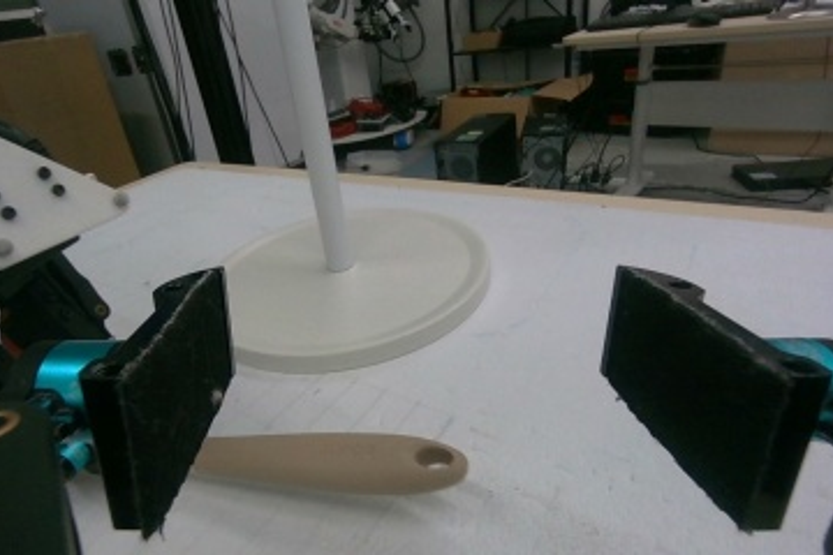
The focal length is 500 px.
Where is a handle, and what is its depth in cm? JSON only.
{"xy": [345, 463], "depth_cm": 19.6}
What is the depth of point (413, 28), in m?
3.353
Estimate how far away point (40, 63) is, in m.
1.711
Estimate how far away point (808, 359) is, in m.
0.065
